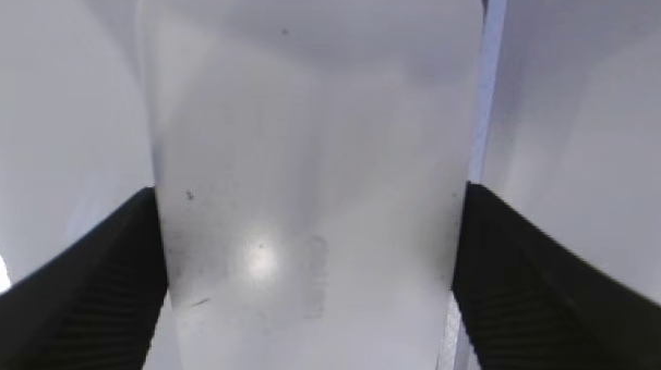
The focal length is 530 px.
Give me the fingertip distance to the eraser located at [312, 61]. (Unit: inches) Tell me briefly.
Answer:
From the end effector fingertips to the eraser located at [312, 61] it is 1.7 inches.
